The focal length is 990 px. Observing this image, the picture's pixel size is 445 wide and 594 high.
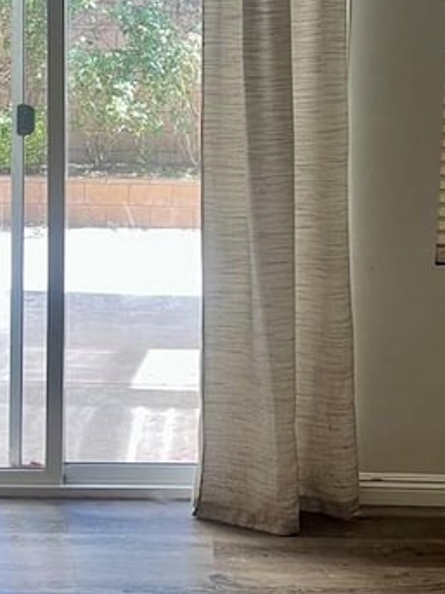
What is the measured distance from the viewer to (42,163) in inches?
115

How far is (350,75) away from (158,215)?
2.33 ft

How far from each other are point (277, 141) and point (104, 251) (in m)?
0.66

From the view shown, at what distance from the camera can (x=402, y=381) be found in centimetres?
307

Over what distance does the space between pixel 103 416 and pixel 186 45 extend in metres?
1.18

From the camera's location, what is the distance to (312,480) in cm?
302

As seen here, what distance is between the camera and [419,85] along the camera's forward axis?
286cm

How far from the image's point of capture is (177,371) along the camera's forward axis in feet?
10.2

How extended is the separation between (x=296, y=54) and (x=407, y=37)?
0.36 meters

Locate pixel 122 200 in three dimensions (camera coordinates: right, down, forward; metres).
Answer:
(-0.30, -0.30, 2.96)

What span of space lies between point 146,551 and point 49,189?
42.1 inches

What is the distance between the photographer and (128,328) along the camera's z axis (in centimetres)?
307

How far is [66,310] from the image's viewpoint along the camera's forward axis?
9.99 ft

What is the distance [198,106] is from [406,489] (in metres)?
1.34

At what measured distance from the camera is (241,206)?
278cm

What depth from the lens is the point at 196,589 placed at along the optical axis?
8.61 ft

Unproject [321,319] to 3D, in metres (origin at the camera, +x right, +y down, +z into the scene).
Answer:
(0.29, 0.06, 2.88)

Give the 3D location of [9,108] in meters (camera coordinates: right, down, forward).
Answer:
(-0.64, -0.57, 2.91)
